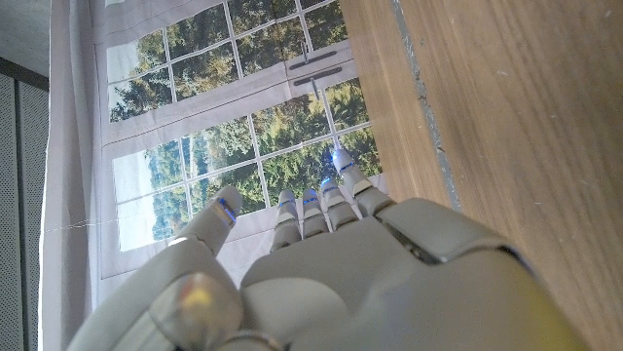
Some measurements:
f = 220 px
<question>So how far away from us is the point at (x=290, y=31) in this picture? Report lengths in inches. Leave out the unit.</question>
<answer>23.0</answer>
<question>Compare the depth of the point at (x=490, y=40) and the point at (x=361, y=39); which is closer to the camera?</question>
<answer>point at (x=490, y=40)</answer>
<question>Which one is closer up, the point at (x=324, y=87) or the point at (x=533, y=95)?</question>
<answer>point at (x=533, y=95)</answer>
